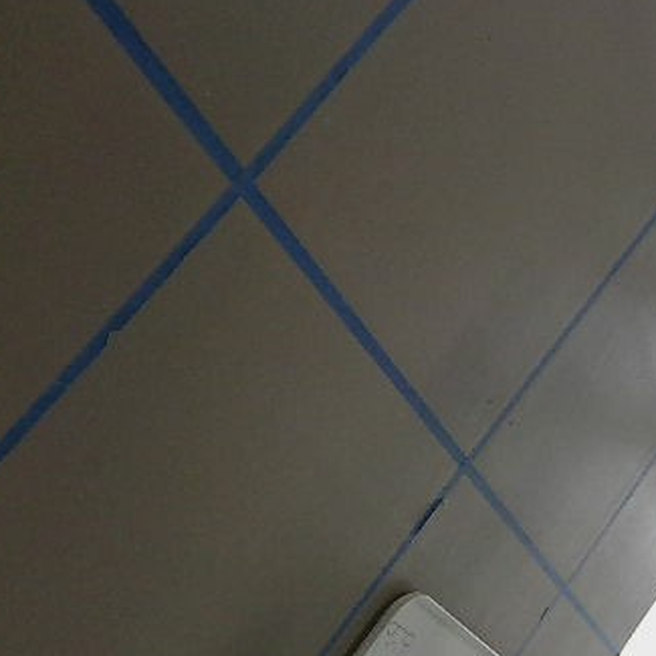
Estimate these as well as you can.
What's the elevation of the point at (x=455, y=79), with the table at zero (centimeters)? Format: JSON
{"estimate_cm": 0.0}
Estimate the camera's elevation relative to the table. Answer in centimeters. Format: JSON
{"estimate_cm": 38.1}
